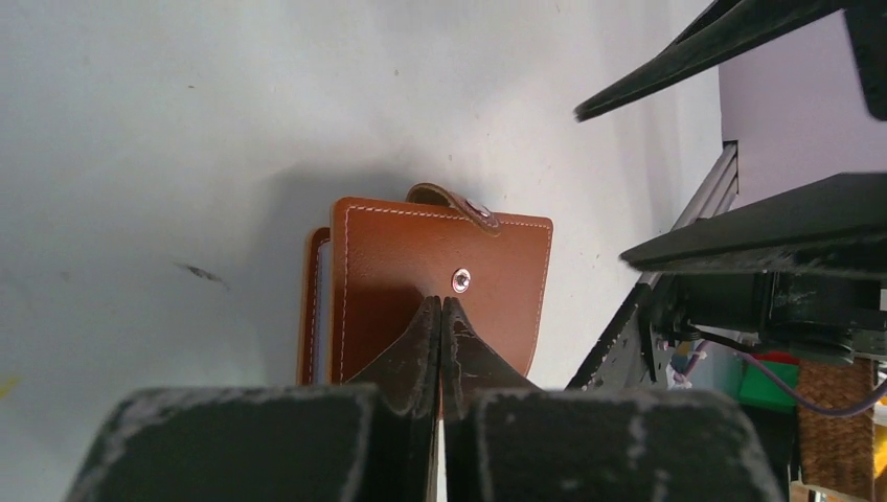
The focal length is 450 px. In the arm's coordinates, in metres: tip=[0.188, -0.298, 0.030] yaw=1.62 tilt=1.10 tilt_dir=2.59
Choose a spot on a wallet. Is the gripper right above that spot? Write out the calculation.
Wallet: pixel (426, 246)
Where the gripper would land: (388, 298)
Error right in the image ≈ -0.005 m (measured in the arm's xy plane; from this camera angle, the point appears right of the landing spot)
Error up in the image ≈ 0.020 m
Image right, in the arm's axes = (cos(yaw), sin(yaw)) = (cos(1.62), sin(1.62)) = (-0.049, 0.999)
Image up, in the arm's axes = (-sin(yaw), cos(yaw)) = (-0.999, -0.049)
Move = error right · image right + error up · image up = -0.005 · (-0.049, 0.999) + 0.020 · (-0.999, -0.049) = (-0.020, -0.006) m
Goal = tip + move = (0.188, -0.298) + (-0.020, -0.006) = (0.168, -0.304) m
Length of the move = √((-0.020)² + (-0.006)²) = 0.021 m
Lined up (within 0.02 m)? 0.021 ≥ 0.02, so no
